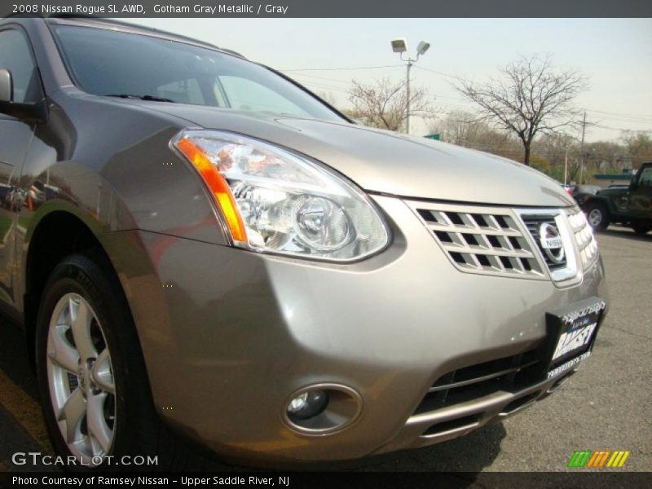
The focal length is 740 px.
Prompt: Which is nearer to the camera, would you say: the windshield at (178, 74) or the fog light housing at (322, 409)?
Response: The fog light housing

Prompt: Camera distance of the amber turn signal lens?
Response: 1.65 m

Prompt: Report the depth value at the car hood.
Response: 1.84 m

